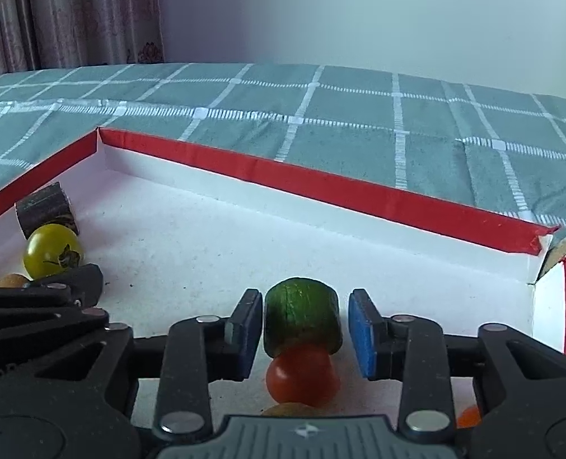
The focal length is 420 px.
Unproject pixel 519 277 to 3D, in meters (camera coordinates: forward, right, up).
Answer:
(0.199, 0.127, -0.028)

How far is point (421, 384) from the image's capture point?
0.224 feet

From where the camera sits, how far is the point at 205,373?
7.5 centimetres

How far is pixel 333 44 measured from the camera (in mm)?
974

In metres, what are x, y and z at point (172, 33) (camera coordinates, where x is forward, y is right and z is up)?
(1.159, -0.349, 0.596)

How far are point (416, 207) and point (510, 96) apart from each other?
13.20 inches

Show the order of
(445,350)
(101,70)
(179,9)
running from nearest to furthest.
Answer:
1. (445,350)
2. (101,70)
3. (179,9)

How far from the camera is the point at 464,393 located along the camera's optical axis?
14.4cm

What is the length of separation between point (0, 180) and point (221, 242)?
224 millimetres

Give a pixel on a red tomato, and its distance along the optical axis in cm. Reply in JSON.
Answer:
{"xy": [302, 375], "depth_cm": 14.4}

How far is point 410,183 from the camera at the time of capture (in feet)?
0.93

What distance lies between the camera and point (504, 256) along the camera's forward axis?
0.20 m

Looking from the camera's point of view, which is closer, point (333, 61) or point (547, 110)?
point (547, 110)

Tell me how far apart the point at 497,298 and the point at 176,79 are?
1.384 ft

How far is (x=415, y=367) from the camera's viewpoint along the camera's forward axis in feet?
0.24

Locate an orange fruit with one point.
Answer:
(468,417)

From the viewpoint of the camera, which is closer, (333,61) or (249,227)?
(249,227)

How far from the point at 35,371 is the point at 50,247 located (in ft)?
0.48

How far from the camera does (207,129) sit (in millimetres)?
354
